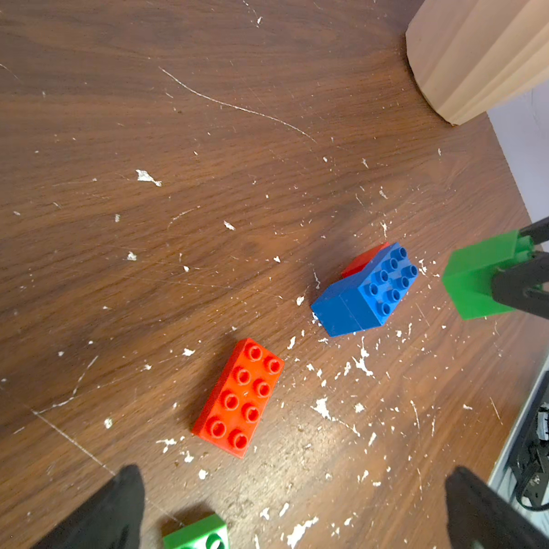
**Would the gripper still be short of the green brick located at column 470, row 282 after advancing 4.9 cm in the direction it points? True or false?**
true

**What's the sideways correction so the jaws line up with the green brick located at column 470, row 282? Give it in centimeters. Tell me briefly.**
Just about 10.4 cm right.

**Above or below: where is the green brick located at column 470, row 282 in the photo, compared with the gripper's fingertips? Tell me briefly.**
The green brick located at column 470, row 282 appears above the gripper's fingertips in the photo.

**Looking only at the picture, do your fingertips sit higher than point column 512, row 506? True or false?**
True.

